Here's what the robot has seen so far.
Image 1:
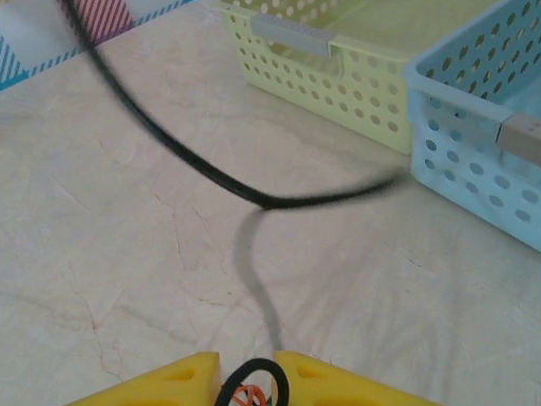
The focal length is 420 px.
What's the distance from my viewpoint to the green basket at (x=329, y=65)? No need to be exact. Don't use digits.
Two hundred ninety-eight millimetres.

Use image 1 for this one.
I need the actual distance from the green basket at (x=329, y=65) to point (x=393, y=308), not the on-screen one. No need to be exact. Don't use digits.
One hundred sixty-nine millimetres.

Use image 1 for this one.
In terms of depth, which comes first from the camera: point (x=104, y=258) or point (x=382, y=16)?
Point (x=104, y=258).

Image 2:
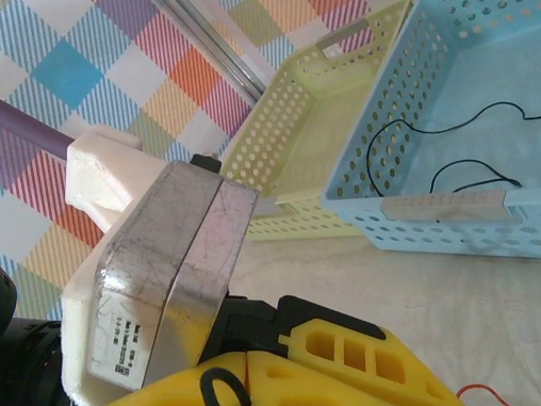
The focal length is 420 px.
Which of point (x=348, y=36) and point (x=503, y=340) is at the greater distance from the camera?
Point (x=348, y=36).

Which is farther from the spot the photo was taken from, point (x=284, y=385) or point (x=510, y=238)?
Point (x=510, y=238).

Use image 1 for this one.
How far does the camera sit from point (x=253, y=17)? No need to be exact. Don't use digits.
Three hundred eighteen millimetres.

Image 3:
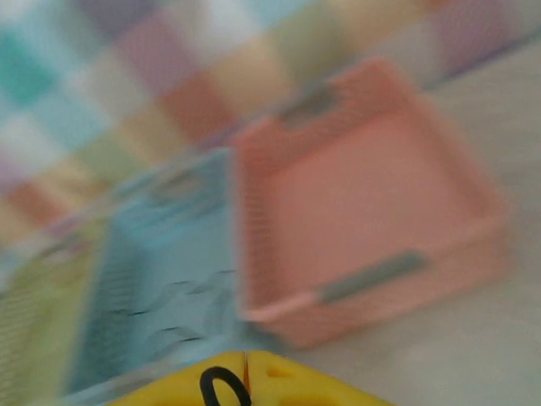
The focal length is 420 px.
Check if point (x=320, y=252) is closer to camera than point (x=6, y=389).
Yes.

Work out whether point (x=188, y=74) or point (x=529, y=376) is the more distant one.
Point (x=188, y=74).

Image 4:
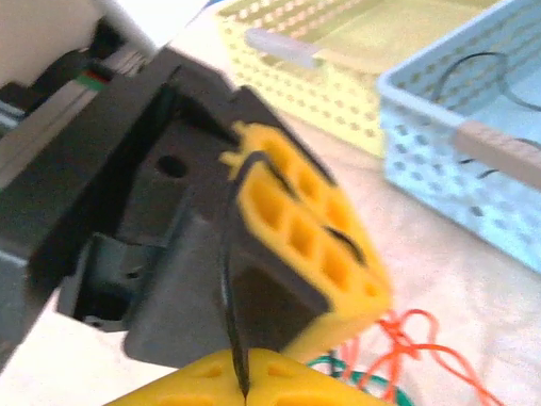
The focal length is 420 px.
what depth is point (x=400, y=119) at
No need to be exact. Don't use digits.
Two hundred sixty-four millimetres.

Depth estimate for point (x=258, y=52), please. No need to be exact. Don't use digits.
Three hundred sixty-four millimetres.

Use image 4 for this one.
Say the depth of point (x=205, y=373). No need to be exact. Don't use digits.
Seventy-nine millimetres.

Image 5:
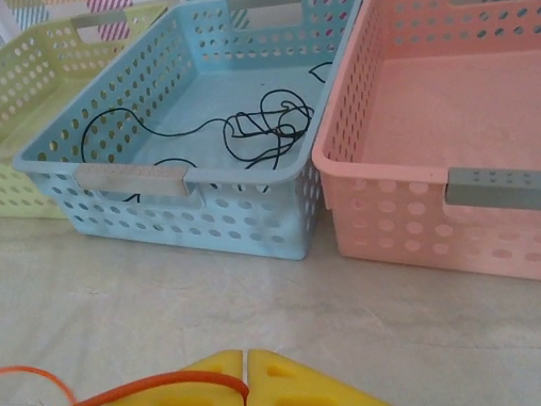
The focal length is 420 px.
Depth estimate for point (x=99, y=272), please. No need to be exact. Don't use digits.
Three hundred three millimetres.

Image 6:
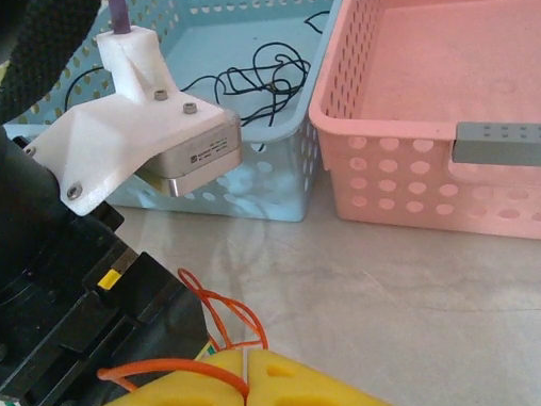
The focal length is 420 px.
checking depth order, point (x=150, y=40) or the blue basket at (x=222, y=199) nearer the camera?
Point (x=150, y=40).

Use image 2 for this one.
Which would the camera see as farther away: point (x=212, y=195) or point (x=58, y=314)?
Point (x=58, y=314).

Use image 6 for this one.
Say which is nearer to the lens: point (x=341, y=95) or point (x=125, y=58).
Point (x=125, y=58).

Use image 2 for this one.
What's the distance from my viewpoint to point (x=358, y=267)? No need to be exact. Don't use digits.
Three hundred ninety-four millimetres.

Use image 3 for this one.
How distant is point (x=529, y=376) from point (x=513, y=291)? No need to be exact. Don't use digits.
Sixty-six millimetres.

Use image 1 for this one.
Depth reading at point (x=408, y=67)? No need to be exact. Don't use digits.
Two hundred thirty-three millimetres.

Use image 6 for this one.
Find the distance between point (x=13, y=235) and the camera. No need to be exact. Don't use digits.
One hundred twenty-two millimetres.

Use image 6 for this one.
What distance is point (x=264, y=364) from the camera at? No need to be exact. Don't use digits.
Eighty-two millimetres.

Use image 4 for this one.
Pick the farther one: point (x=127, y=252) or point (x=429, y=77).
Point (x=429, y=77).

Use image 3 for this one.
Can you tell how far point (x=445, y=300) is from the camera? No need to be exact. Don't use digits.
Three hundred fifty-two millimetres.

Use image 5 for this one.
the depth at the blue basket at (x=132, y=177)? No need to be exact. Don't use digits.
Two hundred thirty-seven millimetres.

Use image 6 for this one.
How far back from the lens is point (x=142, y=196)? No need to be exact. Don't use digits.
Two hundred eighty-three millimetres.

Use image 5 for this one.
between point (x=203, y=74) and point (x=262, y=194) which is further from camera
Point (x=203, y=74).

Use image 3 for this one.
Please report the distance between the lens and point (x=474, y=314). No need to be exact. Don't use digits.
Three hundred thirty-four millimetres.

